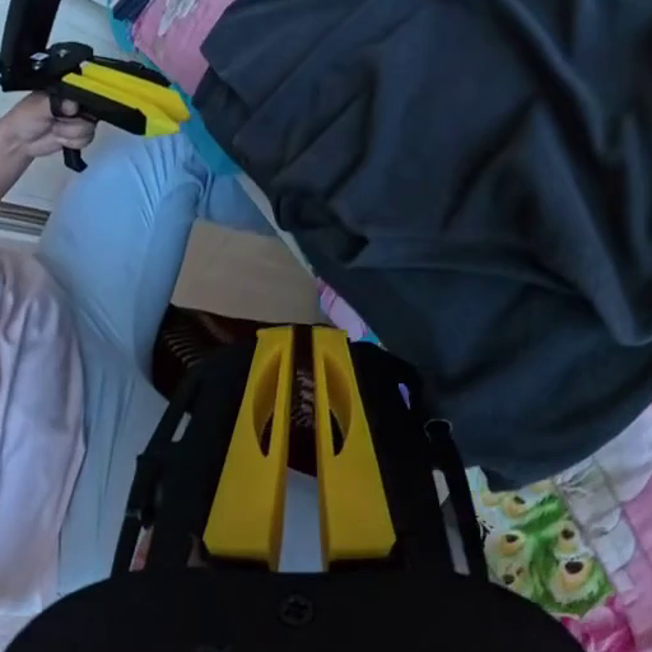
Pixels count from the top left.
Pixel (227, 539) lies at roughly 5.7 cm from the camera.
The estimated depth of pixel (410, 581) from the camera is 4.8 cm.
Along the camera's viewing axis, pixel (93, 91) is 19.4 cm out.
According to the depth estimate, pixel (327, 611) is 4.3 cm from the camera.
